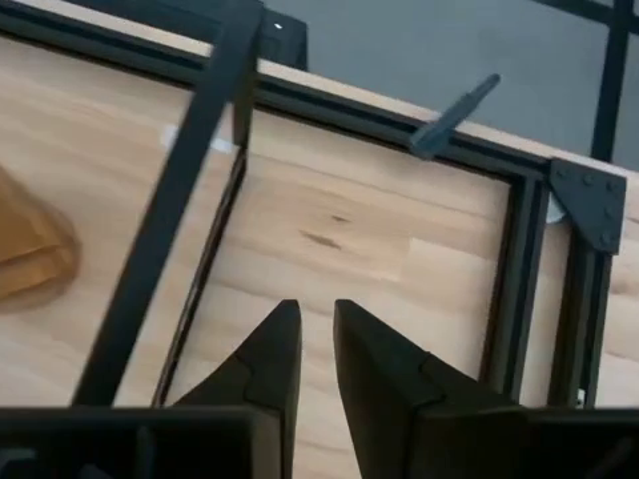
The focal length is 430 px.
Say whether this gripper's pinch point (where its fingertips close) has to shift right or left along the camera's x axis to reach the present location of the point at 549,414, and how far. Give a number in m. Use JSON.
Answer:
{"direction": "right", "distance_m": 0.018}

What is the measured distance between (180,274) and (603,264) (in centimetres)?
30.0

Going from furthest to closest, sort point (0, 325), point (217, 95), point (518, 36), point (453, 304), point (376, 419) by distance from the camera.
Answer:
point (518, 36)
point (453, 304)
point (0, 325)
point (217, 95)
point (376, 419)

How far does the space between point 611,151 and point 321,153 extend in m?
1.365

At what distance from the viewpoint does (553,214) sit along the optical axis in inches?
13.00

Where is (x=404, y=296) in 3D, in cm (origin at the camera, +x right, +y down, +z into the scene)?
(6.1, 4.1, 32.0)

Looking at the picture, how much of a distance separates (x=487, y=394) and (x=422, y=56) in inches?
53.92

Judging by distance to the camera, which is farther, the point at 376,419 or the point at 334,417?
the point at 334,417

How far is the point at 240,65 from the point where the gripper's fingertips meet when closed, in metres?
0.081

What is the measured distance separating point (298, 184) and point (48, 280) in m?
0.175

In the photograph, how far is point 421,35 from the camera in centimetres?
129.5

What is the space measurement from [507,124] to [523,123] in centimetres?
5.3

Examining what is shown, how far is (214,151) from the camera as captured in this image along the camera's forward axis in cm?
26.9

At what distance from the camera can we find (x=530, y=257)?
322 millimetres

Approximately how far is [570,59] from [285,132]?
1404 mm

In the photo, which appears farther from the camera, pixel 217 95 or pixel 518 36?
pixel 518 36

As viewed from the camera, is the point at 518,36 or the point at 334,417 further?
the point at 518,36

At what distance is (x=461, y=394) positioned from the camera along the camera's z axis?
0.208 ft

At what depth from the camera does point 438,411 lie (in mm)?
58

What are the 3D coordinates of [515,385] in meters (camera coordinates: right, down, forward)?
(0.133, 0.099, 0.304)

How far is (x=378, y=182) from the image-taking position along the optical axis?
331 millimetres

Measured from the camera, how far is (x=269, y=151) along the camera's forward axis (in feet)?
1.044

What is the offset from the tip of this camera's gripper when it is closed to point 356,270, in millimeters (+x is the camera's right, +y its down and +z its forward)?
(25, 3, 207)

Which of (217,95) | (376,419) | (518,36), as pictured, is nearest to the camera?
(376,419)

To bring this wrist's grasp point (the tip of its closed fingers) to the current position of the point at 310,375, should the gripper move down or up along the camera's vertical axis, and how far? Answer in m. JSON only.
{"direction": "down", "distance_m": 0.075}

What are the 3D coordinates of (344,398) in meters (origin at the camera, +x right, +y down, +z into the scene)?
(0.005, 0.035, 0.094)

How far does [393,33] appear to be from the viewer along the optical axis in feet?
4.196
